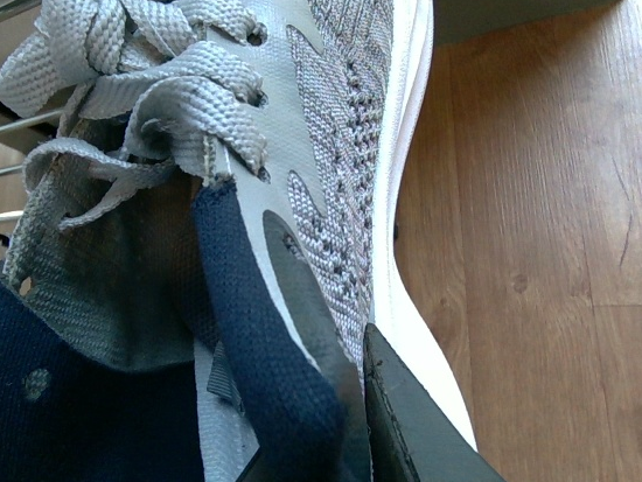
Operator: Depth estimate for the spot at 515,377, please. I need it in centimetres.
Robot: Roughly 46.8 centimeters
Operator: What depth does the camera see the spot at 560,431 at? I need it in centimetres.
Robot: Roughly 44.2 centimeters
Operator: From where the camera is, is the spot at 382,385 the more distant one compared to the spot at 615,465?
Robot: No
